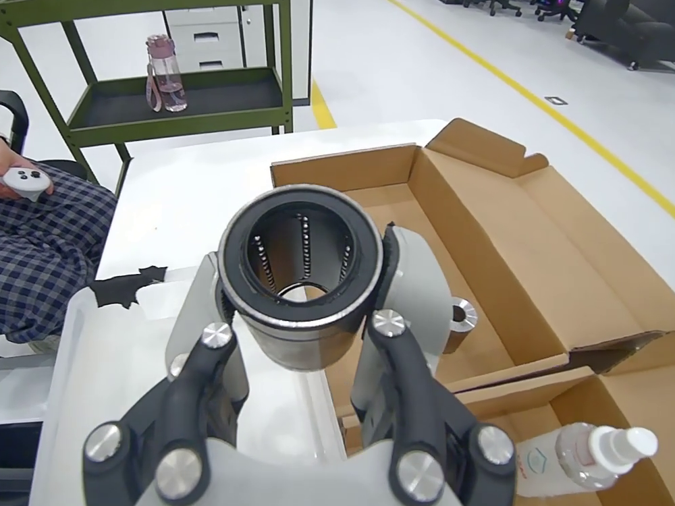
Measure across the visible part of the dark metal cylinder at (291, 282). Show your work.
Real size ≈ 5.3 cm
Edge pixels: (242, 317), (375, 225)
Size in the image = √((375 − 242)² + (317 − 225)²) = 162 px
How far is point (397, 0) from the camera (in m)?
3.524
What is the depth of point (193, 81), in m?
1.109
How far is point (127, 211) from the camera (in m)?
0.479
